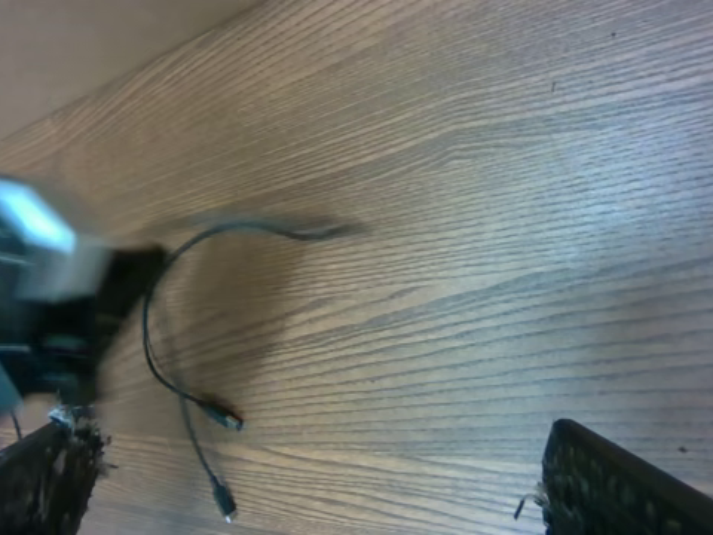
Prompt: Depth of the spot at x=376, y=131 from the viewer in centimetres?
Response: 35.7 cm.

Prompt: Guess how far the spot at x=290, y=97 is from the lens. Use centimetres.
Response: 39.2 cm.

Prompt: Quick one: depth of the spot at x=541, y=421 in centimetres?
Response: 30.8 cm.

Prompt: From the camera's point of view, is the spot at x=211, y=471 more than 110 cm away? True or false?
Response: False.

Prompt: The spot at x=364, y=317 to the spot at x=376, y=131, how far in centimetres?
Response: 13.8 cm.

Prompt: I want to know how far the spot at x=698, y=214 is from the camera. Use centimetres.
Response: 27.0 cm.

